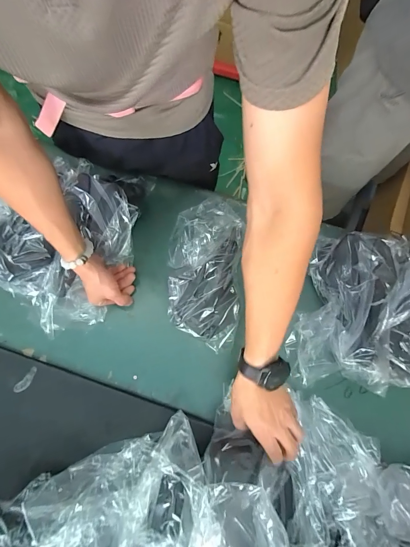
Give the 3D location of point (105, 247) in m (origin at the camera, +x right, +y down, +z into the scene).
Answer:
(-0.197, -0.052, 0.581)

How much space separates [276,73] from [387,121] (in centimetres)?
50.0

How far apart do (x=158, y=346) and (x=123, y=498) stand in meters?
0.239

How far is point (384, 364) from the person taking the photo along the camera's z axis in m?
0.486

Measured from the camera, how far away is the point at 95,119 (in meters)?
0.513

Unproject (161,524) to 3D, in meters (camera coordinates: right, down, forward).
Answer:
(-0.053, 0.305, 0.356)

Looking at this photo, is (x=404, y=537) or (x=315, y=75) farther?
(x=404, y=537)

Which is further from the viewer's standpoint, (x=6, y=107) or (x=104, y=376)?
(x=104, y=376)

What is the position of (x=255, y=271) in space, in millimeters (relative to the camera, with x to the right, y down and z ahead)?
(60, -2, 351)

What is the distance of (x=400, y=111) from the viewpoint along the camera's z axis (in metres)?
0.556

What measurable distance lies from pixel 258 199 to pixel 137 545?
0.438 meters

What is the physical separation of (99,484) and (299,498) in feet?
0.952

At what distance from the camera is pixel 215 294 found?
0.544m

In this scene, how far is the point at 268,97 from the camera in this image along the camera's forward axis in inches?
8.94

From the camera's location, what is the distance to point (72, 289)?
0.569 m

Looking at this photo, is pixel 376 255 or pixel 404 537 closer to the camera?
pixel 404 537

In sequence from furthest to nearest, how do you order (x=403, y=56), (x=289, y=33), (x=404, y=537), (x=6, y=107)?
(x=403, y=56) > (x=404, y=537) > (x=6, y=107) > (x=289, y=33)

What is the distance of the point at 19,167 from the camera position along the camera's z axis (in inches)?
14.49

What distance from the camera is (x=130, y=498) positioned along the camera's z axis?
414 millimetres

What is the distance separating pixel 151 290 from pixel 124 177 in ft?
0.851

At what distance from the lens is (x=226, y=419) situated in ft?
1.716

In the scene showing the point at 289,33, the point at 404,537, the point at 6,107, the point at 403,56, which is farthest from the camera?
the point at 403,56

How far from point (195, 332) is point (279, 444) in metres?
0.224
